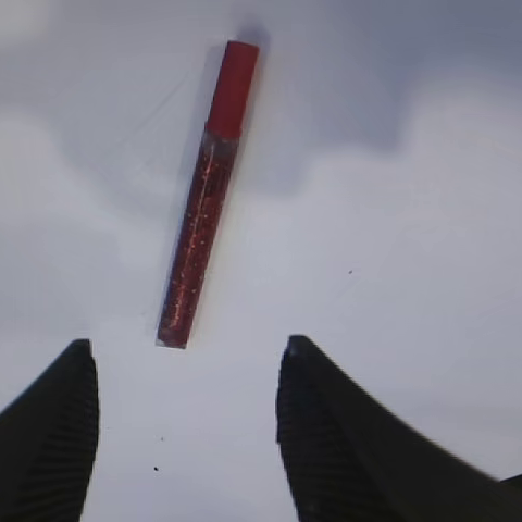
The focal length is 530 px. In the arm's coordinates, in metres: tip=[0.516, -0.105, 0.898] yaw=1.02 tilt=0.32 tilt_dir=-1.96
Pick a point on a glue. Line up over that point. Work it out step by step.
Glue: at (203, 208)
Going straight down, the gripper lands at: (262, 188)
Error right in the image ≈ -0.021 m
Error up in the image ≈ -0.007 m
Image right, in the arm's axes = (cos(yaw), sin(yaw)) = (cos(1.02), sin(1.02)) = (0.523, 0.852)
Image up, in the arm's axes = (-sin(yaw), cos(yaw)) = (-0.852, 0.523)
Move = error right × image right + error up × image up = -0.021 × (0.523, 0.852) + (-0.007) × (-0.852, 0.523) = (-0.005, -0.022) m
New position = tip + move = (0.516, -0.105) + (-0.005, -0.022) = (0.511, -0.127) m
Length of the move = √((-0.005)² + (-0.022)²) = 0.023 m
Already lined up (within 0.02 m)? 0.023 ≥ 0.02, so no
